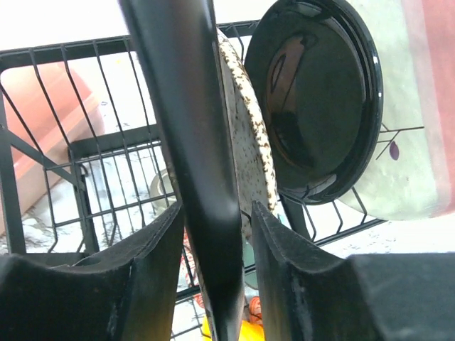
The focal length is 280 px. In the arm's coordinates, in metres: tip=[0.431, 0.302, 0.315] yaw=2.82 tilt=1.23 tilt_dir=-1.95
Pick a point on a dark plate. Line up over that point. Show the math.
Dark plate: at (192, 106)
Spot straight below the gripper: (218, 208)
Gap right in the image: about -0.015 m
Gap up in the image: about 0.019 m
Image right, in the arm's axes = (cos(yaw), sin(yaw)) = (cos(2.82), sin(2.82)) = (-0.949, 0.316)
Image up, in the arm's axes = (-sin(yaw), cos(yaw)) = (-0.316, -0.949)
Move = gap right * image right + gap up * image up = -0.015 * (-0.949, 0.316) + 0.019 * (-0.316, -0.949) = (0.008, -0.023) m
Target = tip + move = (0.431, 0.302) + (0.008, -0.023) = (0.439, 0.279) m
Length of the move = sqrt(0.008^2 + (-0.023)^2) = 0.024 m
Lined up before moving (within 0.02 m)? 0.024 >= 0.02, so no
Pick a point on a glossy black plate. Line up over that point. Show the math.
Glossy black plate: at (320, 100)
Spot straight below the gripper: (218, 208)
Gap right in the image: about 0.073 m
Gap up in the image: about 0.080 m
Image right, in the arm's axes = (cos(yaw), sin(yaw)) = (cos(2.82), sin(2.82)) = (-0.949, 0.316)
Image up, in the arm's axes = (-sin(yaw), cos(yaw)) = (-0.316, -0.949)
Move = gap right * image right + gap up * image up = 0.073 * (-0.949, 0.316) + 0.080 * (-0.316, -0.949) = (-0.095, -0.053) m
Target = tip + move = (0.431, 0.302) + (-0.095, -0.053) = (0.336, 0.249) m
Length of the move = sqrt((-0.095)^2 + (-0.053)^2) = 0.109 m
Lined up before moving (within 0.02 m)? 0.109 >= 0.02, so no
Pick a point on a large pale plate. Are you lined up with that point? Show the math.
Large pale plate: at (406, 142)
Spot straight below the gripper: (218, 208)
Gap right in the image: about 0.120 m
Gap up in the image: about 0.043 m
Image right, in the arm's axes = (cos(yaw), sin(yaw)) = (cos(2.82), sin(2.82)) = (-0.949, 0.316)
Image up, in the arm's axes = (-sin(yaw), cos(yaw)) = (-0.316, -0.949)
Move = gap right * image right + gap up * image up = 0.120 * (-0.949, 0.316) + 0.043 * (-0.316, -0.949) = (-0.127, -0.003) m
Target = tip + move = (0.431, 0.302) + (-0.127, -0.003) = (0.304, 0.299) m
Length of the move = sqrt((-0.127)^2 + (-0.003)^2) = 0.127 m
Lined up (within 0.02 m)? 0.127 >= 0.02, so no
